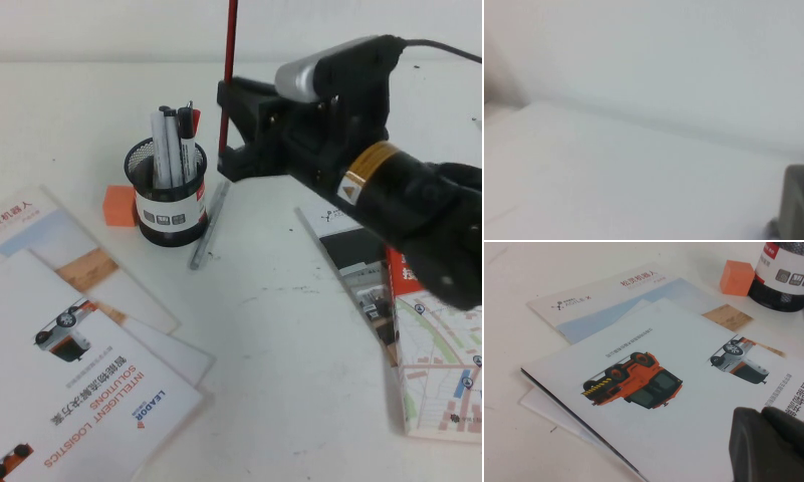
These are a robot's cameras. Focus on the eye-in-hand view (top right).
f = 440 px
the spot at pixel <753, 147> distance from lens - 67 centimetres
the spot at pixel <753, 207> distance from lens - 55 centimetres
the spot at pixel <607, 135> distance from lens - 82 centimetres
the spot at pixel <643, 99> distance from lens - 77 centimetres
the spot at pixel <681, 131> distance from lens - 76 centimetres
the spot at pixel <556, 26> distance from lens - 80 centimetres
